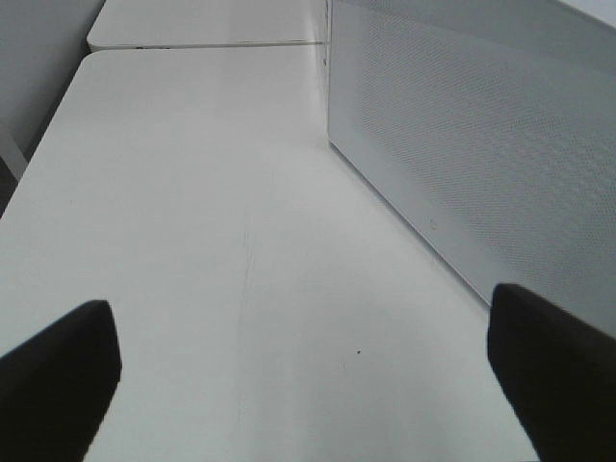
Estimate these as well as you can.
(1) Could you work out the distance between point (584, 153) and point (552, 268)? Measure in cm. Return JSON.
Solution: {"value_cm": 9.0}
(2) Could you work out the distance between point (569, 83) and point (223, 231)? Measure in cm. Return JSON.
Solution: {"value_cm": 32.0}
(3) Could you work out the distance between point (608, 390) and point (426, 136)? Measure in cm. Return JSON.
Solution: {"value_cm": 32.4}
